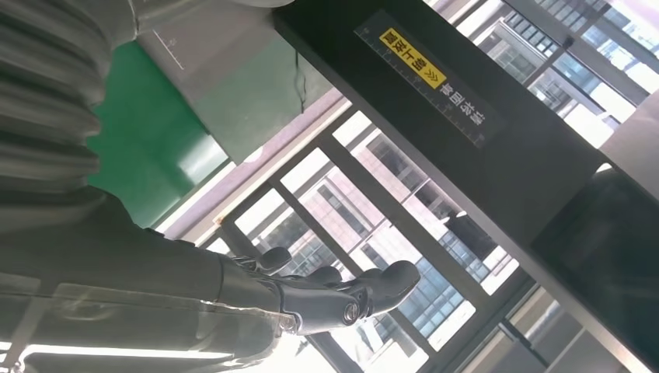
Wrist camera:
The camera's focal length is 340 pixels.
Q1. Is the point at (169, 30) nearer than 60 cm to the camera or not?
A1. Yep

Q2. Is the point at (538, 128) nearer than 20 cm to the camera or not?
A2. Nope

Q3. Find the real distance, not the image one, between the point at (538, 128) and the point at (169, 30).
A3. Approximately 39.4 cm

